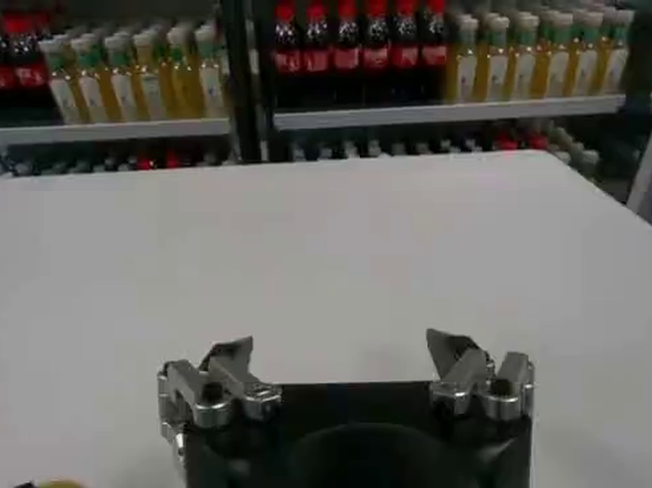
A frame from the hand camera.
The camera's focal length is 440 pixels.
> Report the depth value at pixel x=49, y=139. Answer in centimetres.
112.2 centimetres
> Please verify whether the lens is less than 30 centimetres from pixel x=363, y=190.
no
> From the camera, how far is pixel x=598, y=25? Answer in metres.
1.047 metres
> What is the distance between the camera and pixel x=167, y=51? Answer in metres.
1.085 metres
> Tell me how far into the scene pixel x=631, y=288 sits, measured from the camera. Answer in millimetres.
374 millimetres
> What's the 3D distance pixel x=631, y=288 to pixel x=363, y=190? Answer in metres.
0.309 metres
